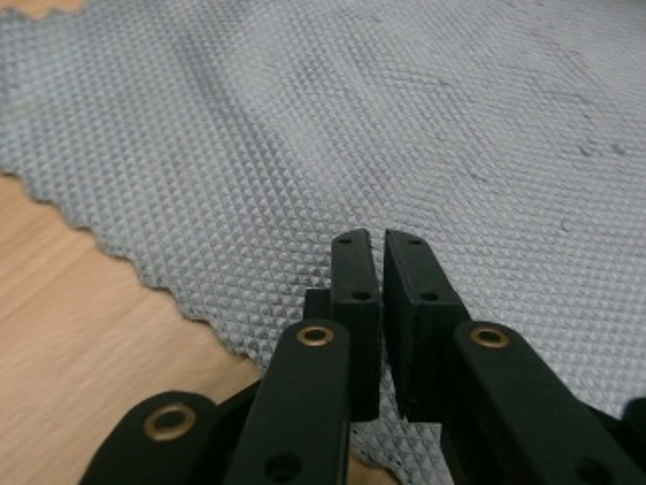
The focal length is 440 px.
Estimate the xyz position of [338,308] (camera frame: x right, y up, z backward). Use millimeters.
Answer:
(3, -11, -76)

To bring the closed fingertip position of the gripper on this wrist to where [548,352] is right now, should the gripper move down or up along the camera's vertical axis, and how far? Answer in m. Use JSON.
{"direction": "down", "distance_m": 0.028}

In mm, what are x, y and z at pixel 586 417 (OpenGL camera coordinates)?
(31, -21, -51)

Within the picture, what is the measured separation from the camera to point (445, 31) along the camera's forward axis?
20.0 cm

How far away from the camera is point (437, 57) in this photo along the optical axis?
0.625 feet

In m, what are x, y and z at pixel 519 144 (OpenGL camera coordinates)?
(0.081, 0.040, -0.178)

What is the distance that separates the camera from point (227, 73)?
16.8cm

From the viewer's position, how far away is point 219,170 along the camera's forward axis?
0.148 meters

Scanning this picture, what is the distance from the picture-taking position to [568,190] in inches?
6.71

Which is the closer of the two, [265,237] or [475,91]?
[265,237]

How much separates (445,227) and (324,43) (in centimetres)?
9.3

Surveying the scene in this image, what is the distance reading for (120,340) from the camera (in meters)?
0.123

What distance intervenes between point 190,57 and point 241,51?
20 mm

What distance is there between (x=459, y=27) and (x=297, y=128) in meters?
0.102

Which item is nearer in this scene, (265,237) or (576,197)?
(265,237)

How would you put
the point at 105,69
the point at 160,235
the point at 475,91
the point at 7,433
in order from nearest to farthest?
1. the point at 7,433
2. the point at 160,235
3. the point at 105,69
4. the point at 475,91

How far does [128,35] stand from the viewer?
168 millimetres

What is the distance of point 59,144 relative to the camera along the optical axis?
0.477 ft

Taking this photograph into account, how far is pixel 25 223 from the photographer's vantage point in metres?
0.135

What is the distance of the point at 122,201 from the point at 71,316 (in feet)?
0.124

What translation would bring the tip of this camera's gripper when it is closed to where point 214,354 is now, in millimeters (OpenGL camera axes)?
(-42, -24, -10)

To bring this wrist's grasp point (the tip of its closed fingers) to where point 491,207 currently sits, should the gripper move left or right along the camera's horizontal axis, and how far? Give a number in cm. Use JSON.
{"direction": "right", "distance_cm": 5.0}

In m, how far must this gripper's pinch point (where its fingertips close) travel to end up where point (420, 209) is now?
0.052

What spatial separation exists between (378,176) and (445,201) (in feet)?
0.085

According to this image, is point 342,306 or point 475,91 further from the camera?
point 475,91

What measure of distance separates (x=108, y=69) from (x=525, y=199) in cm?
16.3

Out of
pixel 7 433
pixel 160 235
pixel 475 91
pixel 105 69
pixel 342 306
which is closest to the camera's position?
pixel 342 306
